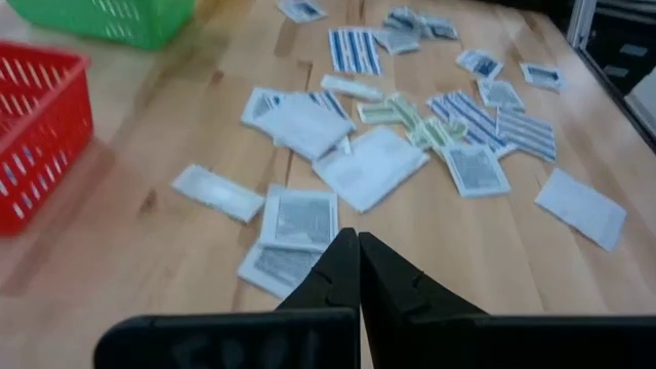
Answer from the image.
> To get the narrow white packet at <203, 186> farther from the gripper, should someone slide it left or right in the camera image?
left
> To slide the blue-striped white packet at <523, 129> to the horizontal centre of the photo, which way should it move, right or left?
left
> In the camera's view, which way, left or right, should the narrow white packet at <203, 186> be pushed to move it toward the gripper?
right
